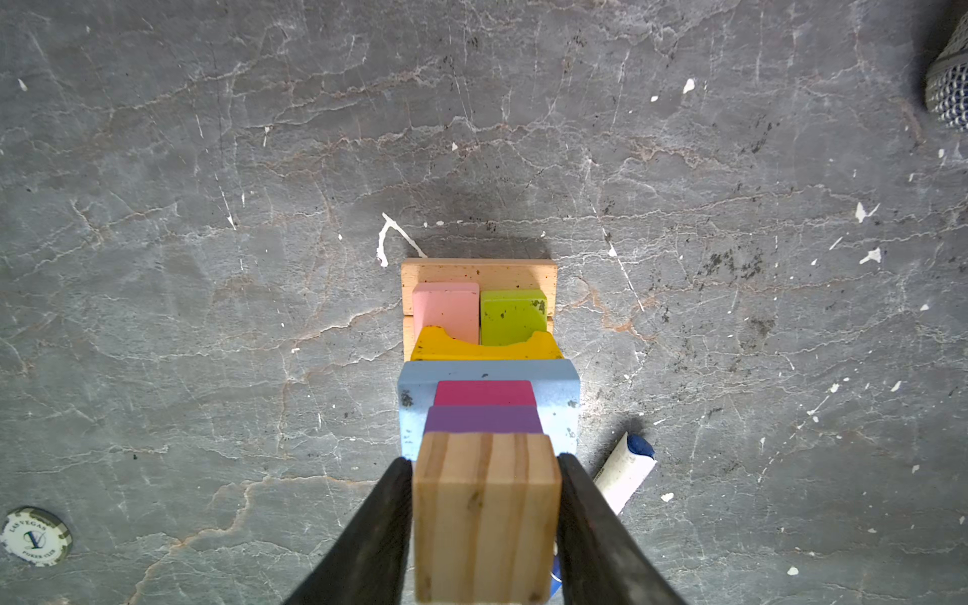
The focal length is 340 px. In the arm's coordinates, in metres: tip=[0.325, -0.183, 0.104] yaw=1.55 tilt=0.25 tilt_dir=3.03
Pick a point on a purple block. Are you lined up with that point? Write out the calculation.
Purple block: at (448, 419)
Spot straight below the gripper: (480, 482)
Offset right in the image ≈ -0.008 m
Offset up in the image ≈ 0.021 m
Image right, in the arm's axes = (cos(yaw), sin(yaw)) = (cos(1.55), sin(1.55)) = (0.021, 1.000)
Image up, in the arm's axes = (-sin(yaw), cos(yaw)) = (-1.000, 0.021)
Move = offset right × image right + offset up × image up = -0.008 × (0.021, 1.000) + 0.021 × (-1.000, 0.021) = (-0.021, -0.008) m
New position = tip + move = (0.325, -0.183) + (-0.021, -0.008) = (0.304, -0.191) m
Length of the move = √((-0.021)² + (-0.008)²) = 0.022 m
Lined up (within 0.02 m)? 0.022 ≥ 0.02, so no
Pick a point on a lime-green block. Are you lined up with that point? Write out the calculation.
Lime-green block: at (512, 309)
Spot straight below the gripper: (480, 482)
Offset right in the image ≈ 0.015 m
Offset up in the image ≈ 0.028 m
Image right, in the arm's axes = (cos(yaw), sin(yaw)) = (cos(1.55), sin(1.55)) = (0.021, 1.000)
Image up, in the arm's axes = (-sin(yaw), cos(yaw)) = (-1.000, 0.021)
Move = offset right × image right + offset up × image up = 0.015 × (0.021, 1.000) + 0.028 × (-1.000, 0.021) = (-0.028, 0.016) m
New position = tip + move = (0.325, -0.183) + (-0.028, 0.016) = (0.297, -0.167) m
Length of the move = √((-0.028)² + 0.016²) = 0.032 m
Lined up (within 0.02 m)? 0.032 ≥ 0.02, so no
